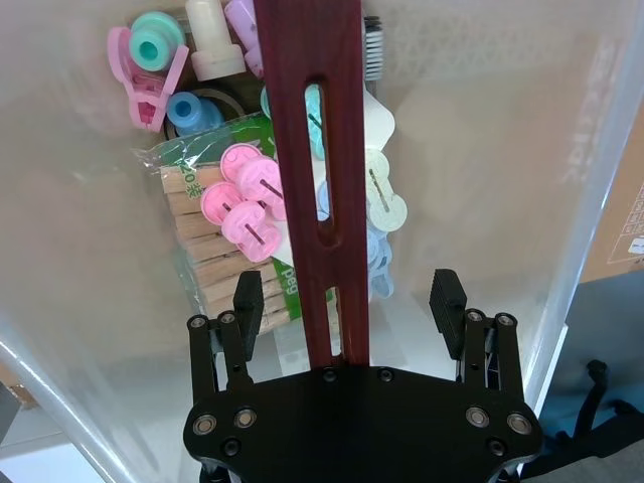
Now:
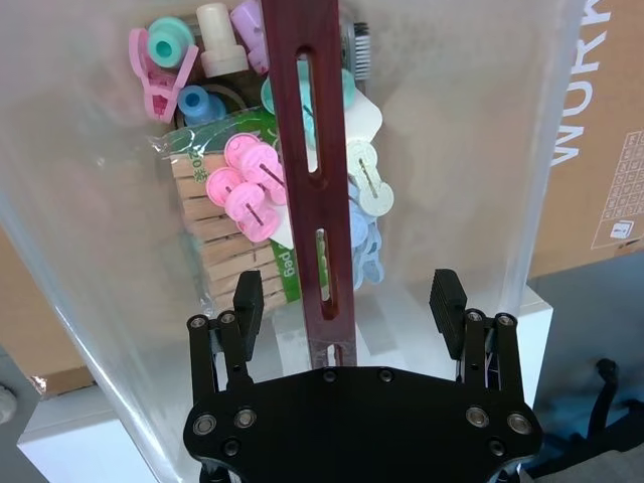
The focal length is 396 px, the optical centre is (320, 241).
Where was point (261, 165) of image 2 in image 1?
[261, 181]
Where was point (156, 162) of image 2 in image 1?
[144, 176]
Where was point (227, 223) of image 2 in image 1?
[225, 241]
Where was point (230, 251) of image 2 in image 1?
[229, 270]
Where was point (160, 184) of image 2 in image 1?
[149, 199]
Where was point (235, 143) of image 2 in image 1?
[233, 155]
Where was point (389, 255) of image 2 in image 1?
[399, 268]
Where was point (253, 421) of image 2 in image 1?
on the gripper
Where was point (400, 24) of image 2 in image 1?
[417, 19]
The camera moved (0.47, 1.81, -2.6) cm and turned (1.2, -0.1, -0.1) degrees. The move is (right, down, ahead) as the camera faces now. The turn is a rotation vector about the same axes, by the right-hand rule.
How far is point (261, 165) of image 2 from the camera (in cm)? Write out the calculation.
In image 1: (261, 181)
Lens distortion: small
Without the rotation = (261, 181) rotated by (-1.2, 0.1, 0.1) degrees = (262, 189)
Parallax in y = 189 − 165 = 24 px
Pixels from centre = 189 − 241 = -52 px
Depth = (focal length × move down − pixels from centre × move ahead) ÷ parallax = (396 × 1.81 − (-52) × (-2.6)) ÷ 24 = (716.76 − 135.2) ÷ 24 = 581.56 ÷ 24 = 24.2 cm
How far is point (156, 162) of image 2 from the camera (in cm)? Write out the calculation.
In image 1: (144, 176)
Lens distortion: small
Without the rotation = (144, 176) rotated by (-1.2, 0.1, 0.1) degrees = (145, 184)
Parallax in y = 184 − 162 = 22 px
Pixels from centre = 184 − 241 = -57 px
Depth = (focal length × move down − pixels from centre × move ahead) ÷ parallax = (396 × 1.81 − (-57) × (-2.6)) ÷ 22 = (716.76 − 148.2) ÷ 22 = 568.56 ÷ 22 = 25.8 cm
